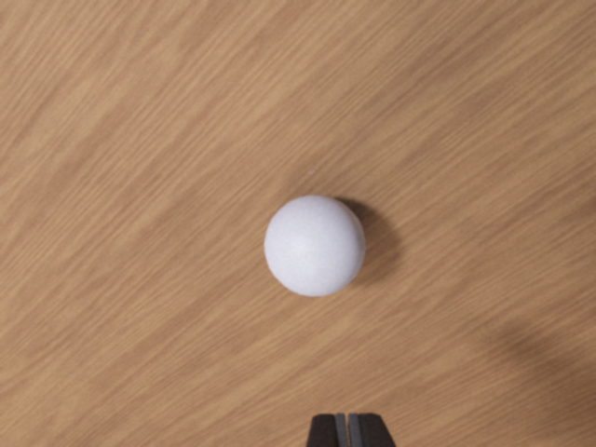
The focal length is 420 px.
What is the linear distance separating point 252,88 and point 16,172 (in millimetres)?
110

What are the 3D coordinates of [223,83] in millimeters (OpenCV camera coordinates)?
(-28, -54, 159)

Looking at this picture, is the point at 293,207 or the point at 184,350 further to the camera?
the point at 184,350

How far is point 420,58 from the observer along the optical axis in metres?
0.15

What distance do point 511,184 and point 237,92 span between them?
0.386ft

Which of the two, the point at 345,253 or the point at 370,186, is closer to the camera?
the point at 345,253

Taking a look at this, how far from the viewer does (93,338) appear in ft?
0.72

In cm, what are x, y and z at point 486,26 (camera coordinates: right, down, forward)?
(6.7, -7.0, 14.7)

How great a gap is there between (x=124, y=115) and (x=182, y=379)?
0.469 feet

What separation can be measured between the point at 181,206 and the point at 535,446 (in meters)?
0.24

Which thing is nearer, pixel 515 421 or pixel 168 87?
pixel 168 87

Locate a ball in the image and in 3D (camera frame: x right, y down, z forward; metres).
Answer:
[315, 245], at (0.006, 0.008, 0.146)

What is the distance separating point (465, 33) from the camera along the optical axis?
0.486 feet

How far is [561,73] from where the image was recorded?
6.01 inches

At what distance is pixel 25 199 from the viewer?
18.4 centimetres

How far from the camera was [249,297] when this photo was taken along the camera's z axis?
0.664 feet

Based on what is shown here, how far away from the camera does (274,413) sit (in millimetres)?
237

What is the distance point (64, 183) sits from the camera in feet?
0.59
